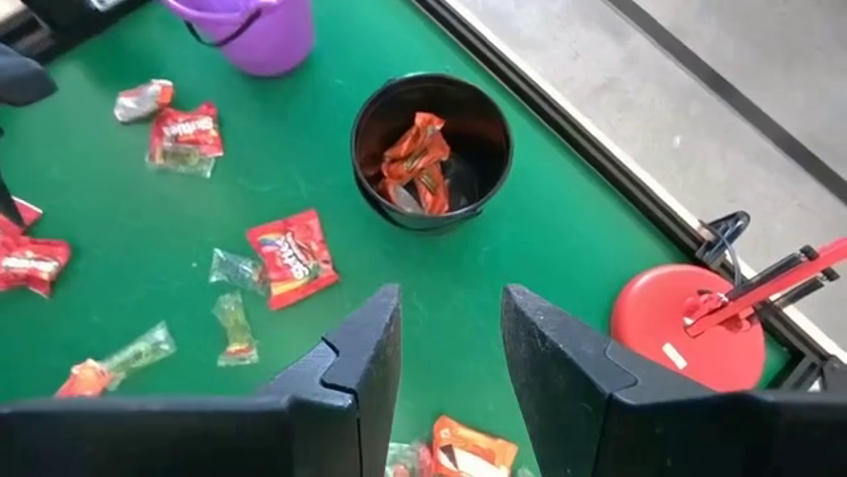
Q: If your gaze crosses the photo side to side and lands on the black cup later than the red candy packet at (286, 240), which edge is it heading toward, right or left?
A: right
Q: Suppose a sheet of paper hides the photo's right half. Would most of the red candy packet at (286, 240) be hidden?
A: no
